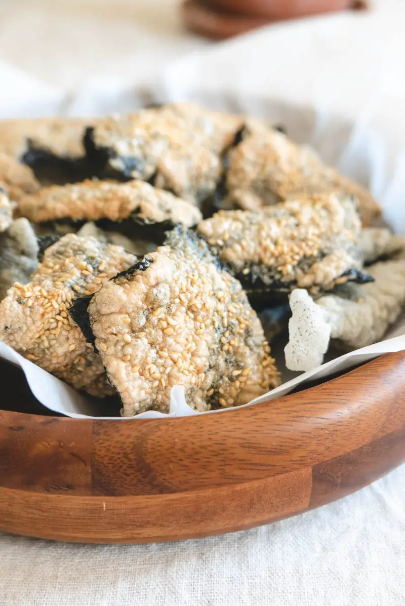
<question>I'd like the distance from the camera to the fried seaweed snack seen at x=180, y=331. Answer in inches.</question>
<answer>10.2 in from the camera.</answer>
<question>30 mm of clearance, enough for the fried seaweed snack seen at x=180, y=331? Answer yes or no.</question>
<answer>no</answer>
